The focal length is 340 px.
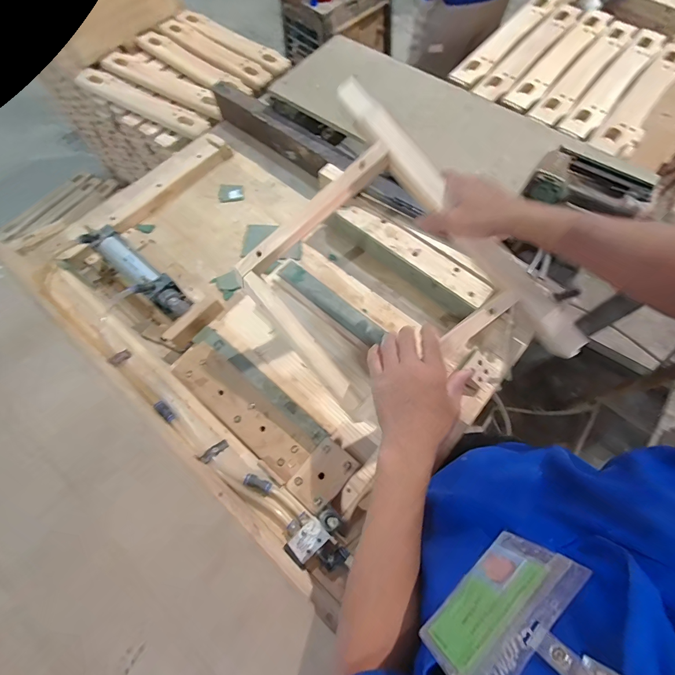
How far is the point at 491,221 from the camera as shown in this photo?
42.6cm

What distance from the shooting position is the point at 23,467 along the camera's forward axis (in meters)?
0.462

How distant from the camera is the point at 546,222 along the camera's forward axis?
39.5cm

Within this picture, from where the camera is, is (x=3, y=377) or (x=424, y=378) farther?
(x=3, y=377)

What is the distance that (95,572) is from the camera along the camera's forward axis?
407 millimetres

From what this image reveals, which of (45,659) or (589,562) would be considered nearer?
(589,562)

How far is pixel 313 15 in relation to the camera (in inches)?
61.74

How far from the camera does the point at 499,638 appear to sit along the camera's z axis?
0.670ft

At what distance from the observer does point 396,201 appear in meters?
0.704

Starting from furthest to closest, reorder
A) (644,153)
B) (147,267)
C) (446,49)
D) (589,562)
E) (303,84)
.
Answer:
(446,49) → (644,153) → (303,84) → (147,267) → (589,562)

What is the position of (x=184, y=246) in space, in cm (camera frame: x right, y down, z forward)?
(-35.6, -21.3, 79.0)

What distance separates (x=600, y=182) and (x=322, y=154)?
1.878ft

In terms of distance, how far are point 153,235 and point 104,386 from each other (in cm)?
43.6

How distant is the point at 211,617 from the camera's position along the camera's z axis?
1.312 feet

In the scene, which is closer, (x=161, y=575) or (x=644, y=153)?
(x=161, y=575)

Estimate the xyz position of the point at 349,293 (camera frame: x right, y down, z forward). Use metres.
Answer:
(0.026, -0.097, 0.745)

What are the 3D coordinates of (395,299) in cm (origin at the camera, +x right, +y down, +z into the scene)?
(12.6, -8.3, 73.4)

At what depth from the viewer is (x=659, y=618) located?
0.524ft

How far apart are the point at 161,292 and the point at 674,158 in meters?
1.487

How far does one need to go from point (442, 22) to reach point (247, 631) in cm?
167.0

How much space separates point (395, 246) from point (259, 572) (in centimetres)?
59.1

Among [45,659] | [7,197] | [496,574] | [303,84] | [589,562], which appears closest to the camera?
[589,562]

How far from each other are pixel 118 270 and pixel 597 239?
2.776 feet
